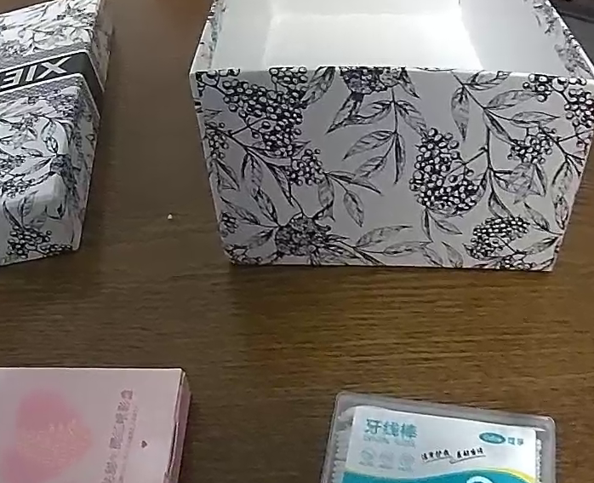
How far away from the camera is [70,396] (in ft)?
0.742

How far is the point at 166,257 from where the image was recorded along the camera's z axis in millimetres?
302

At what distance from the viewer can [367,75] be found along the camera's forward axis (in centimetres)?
22.0

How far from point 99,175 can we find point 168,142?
0.149 feet

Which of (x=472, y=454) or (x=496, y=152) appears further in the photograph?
(x=496, y=152)

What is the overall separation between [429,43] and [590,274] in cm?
22.3

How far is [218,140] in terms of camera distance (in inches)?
9.54

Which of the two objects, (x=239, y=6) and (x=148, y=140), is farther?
(x=148, y=140)

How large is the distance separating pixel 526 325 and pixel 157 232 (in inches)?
7.20

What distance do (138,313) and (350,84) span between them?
138mm

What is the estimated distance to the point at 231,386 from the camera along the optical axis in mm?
248

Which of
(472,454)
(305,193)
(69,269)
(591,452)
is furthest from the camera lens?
(69,269)

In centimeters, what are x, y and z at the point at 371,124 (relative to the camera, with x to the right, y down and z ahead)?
(2.8, -4.4, 23.4)

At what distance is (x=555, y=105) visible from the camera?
0.221 metres

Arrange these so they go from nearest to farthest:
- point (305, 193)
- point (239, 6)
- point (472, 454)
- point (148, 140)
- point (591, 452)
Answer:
1. point (472, 454)
2. point (591, 452)
3. point (305, 193)
4. point (239, 6)
5. point (148, 140)

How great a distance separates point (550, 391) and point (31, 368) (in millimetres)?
212

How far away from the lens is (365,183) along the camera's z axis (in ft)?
0.833

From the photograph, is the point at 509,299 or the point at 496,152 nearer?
the point at 496,152

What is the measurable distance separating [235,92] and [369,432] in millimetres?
128

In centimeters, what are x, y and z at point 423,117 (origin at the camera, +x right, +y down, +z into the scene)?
(4.7, -4.7, 23.0)

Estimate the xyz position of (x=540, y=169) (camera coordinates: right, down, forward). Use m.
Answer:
(0.098, -0.031, 0.241)

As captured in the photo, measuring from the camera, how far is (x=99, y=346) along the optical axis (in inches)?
10.45

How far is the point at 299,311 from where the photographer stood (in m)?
0.274
